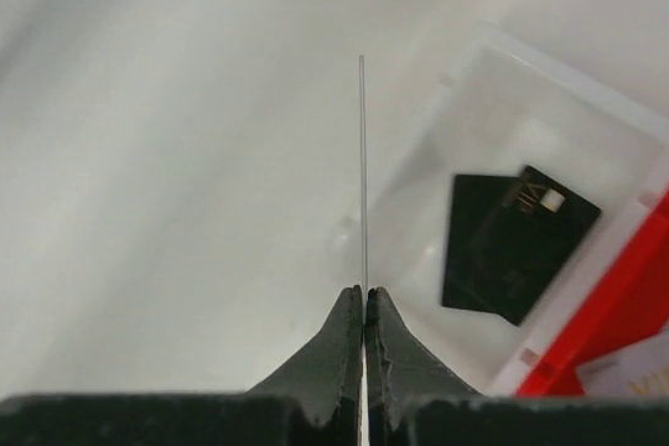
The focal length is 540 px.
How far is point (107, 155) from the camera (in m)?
0.44
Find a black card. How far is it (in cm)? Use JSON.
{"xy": [528, 238], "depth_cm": 32.2}
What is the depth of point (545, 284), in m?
0.32
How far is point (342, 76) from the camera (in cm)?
37.7
